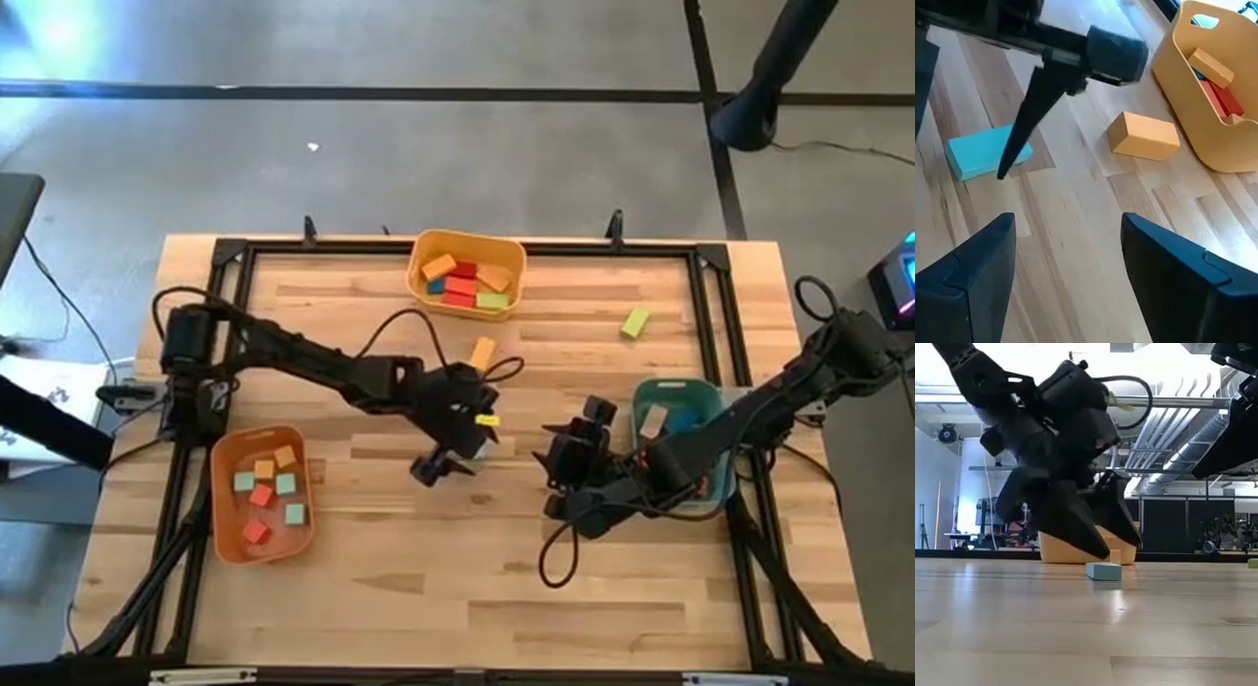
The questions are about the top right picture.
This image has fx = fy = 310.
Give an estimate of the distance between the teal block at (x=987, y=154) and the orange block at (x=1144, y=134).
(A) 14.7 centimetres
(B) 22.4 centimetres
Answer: A
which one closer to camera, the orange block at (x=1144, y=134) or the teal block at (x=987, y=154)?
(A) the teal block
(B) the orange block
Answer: A
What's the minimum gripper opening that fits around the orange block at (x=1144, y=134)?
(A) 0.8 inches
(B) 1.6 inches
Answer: B
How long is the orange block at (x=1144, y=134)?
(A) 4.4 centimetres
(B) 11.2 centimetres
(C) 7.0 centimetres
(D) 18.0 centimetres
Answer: C
